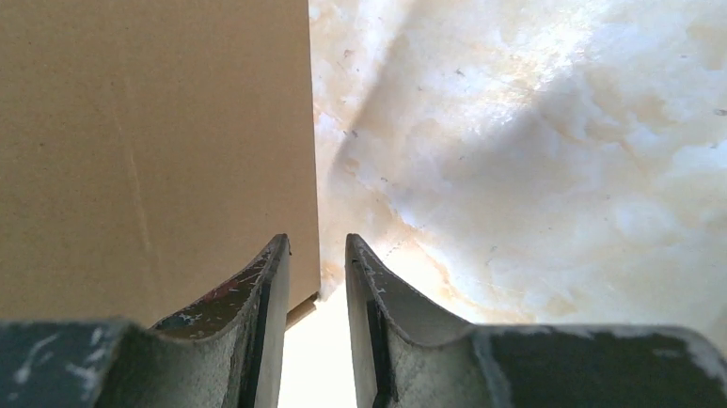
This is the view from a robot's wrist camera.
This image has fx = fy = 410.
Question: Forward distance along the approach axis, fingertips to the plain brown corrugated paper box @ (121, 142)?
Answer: 13 mm

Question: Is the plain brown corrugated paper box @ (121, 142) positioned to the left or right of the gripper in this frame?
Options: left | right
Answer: left

